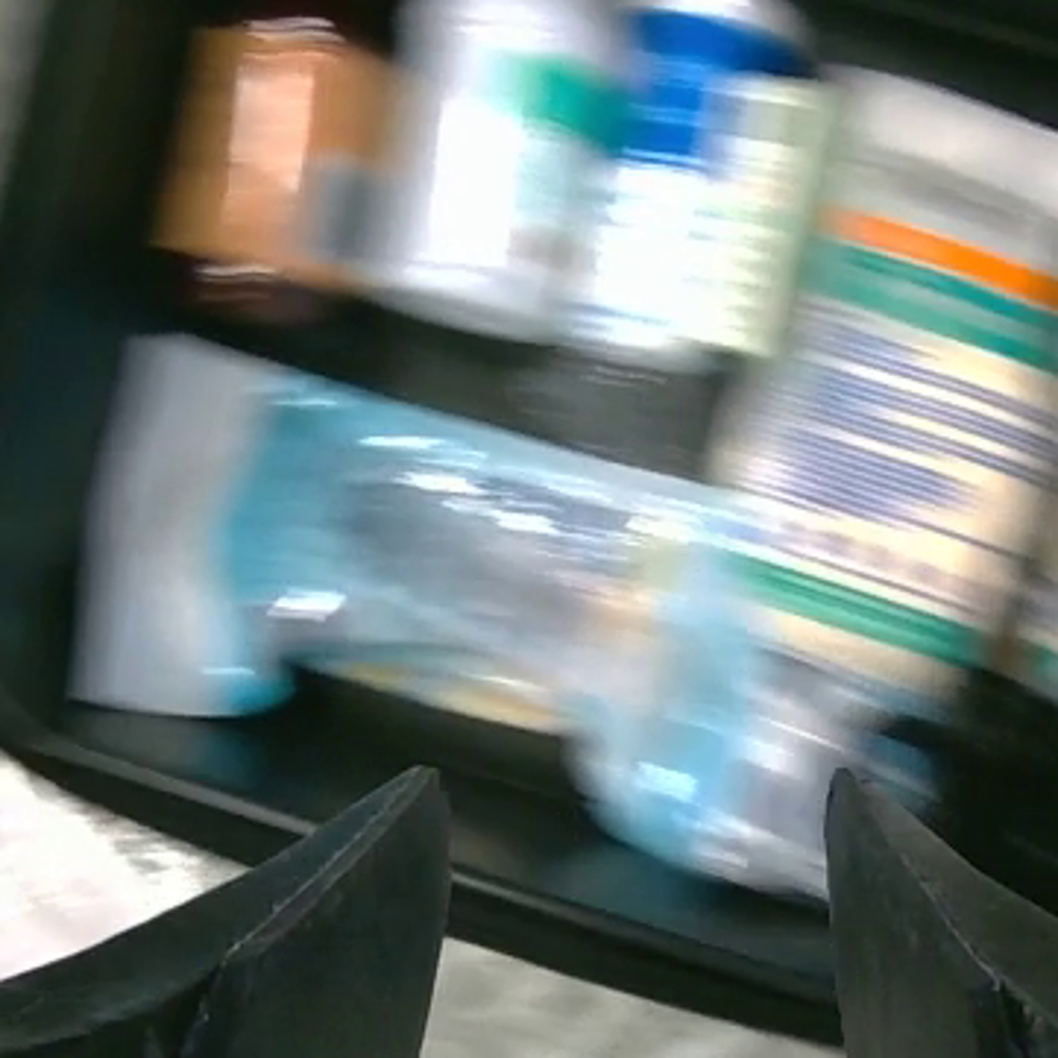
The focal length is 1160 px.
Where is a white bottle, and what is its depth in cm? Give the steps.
Position in the image: (514, 39)
Opposite edges: (396, 130), (606, 153)
Apparent span = sqrt((606 - 396)^2 + (153 - 130)^2) = 211 px
Actual span ≈ 4.7 cm
Depth = focal length * actual span / apparent span = 1160 * 4.7 / 211 = 25.8 cm
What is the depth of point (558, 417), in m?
0.276
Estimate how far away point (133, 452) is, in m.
0.267
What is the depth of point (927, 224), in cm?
25.3
